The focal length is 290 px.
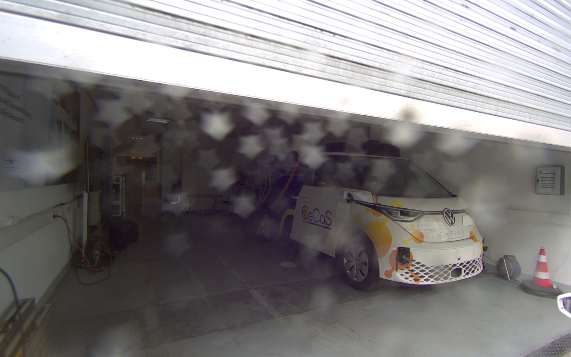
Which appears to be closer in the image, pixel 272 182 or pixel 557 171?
pixel 557 171

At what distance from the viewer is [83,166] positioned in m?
4.11

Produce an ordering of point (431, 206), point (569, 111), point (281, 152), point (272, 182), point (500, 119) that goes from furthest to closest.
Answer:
point (272, 182) → point (431, 206) → point (569, 111) → point (500, 119) → point (281, 152)

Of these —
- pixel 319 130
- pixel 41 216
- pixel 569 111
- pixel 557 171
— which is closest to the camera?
pixel 319 130

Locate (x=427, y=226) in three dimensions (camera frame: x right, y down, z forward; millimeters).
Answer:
(1699, 539, 3548)

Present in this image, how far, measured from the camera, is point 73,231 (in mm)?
5032

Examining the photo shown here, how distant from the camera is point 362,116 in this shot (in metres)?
1.21

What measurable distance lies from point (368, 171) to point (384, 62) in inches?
110

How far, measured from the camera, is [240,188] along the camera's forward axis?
10.8 m

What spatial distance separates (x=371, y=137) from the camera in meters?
1.30

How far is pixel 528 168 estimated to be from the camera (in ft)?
14.1

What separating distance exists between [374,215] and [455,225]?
1.09 m

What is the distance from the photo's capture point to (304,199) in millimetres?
5004

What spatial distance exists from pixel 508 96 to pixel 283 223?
4.42 meters

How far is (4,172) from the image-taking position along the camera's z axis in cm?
229

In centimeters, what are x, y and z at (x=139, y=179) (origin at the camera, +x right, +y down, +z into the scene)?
(-705, -5, 1390)

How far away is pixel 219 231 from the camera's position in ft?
38.4

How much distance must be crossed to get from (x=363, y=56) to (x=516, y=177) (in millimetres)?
4616

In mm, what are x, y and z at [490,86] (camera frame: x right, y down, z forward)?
(1141, -510, 1649)

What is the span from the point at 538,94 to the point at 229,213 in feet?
33.3

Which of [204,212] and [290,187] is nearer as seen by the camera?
[290,187]

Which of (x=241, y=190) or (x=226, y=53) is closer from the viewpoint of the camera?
(x=226, y=53)

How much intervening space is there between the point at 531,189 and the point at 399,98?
4324 millimetres
